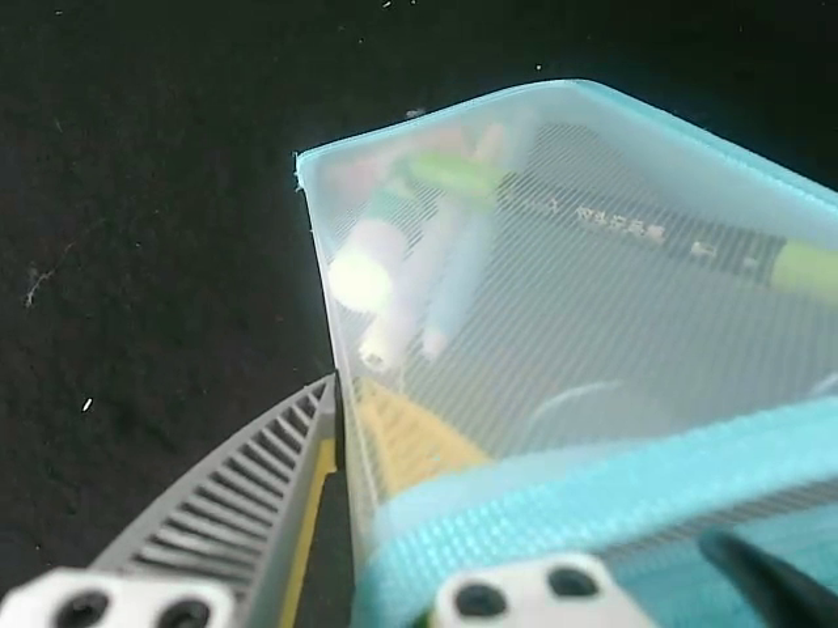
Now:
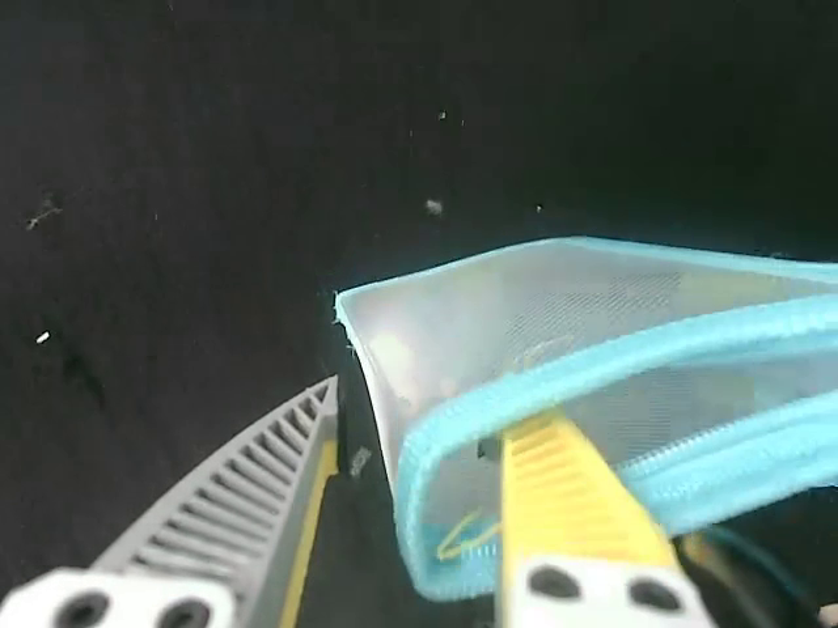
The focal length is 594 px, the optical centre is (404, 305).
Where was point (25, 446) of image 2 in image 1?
[121, 511]
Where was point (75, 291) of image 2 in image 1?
[98, 349]
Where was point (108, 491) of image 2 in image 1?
hidden
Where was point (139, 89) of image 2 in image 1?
[65, 118]
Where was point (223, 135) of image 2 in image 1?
[165, 130]
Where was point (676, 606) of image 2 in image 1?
on the gripper
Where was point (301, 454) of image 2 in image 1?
on the gripper
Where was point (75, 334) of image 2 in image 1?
[117, 391]
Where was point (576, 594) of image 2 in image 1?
on the gripper
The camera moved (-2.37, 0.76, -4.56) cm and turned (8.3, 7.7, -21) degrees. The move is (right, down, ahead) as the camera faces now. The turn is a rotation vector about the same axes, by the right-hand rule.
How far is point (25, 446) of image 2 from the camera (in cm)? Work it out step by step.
Same point in image 1: (121, 511)
Lens distortion: small
Without the rotation = (121, 511) rotated by (-8.3, -7.7, 21) degrees = (-84, 483)
Parallax in x = -84 - 25 = -109 px
Pixels from centre = -84 - 404 = -488 px
Depth = (focal length × move right - pixels from centre × move ahead) / parallax = (594 × (-2.37) - (-488) × (-4.56)) / (-109) = (-1407.78 - 2225.28) / (-109) = -3633.06 / (-109) = 33.3 cm
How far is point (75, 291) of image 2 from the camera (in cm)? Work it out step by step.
Same point in image 1: (98, 349)
Lens distortion: small
Without the rotation = (98, 349) rotated by (-8.3, -7.7, 21) degrees = (-24, 303)
Parallax in x = -24 - 75 = -99 px
Pixels from centre = -24 - 404 = -428 px
Depth = (focal length × move right - pixels from centre × move ahead) / parallax = (594 × (-2.37) - (-428) × (-4.56)) / (-99) = (-1407.78 - 1951.68) / (-99) = -3359.46 / (-99) = 33.9 cm
